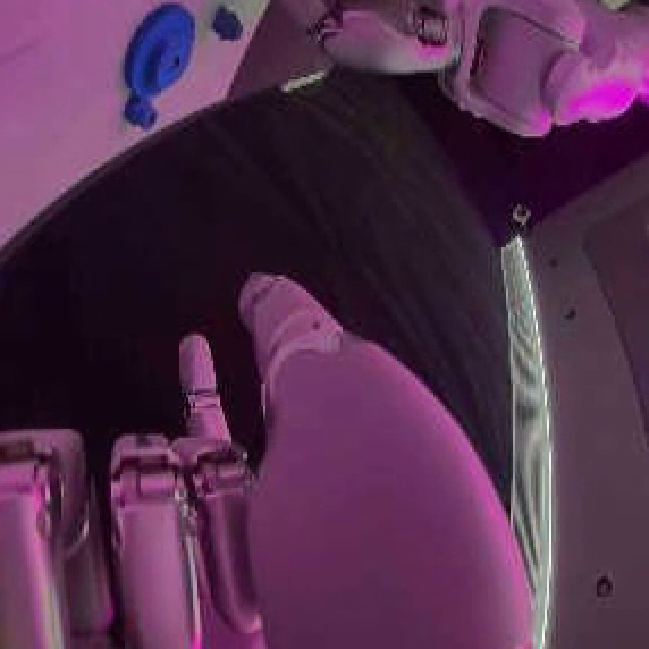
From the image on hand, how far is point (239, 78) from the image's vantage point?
340 millimetres

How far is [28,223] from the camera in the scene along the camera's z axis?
0.521 ft

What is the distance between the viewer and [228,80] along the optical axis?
320 mm

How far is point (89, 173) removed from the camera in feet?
0.662

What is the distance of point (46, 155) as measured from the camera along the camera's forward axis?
0.143 m

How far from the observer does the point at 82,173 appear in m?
0.194

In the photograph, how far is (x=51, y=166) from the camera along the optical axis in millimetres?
153

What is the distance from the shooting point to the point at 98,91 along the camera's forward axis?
15.6 cm
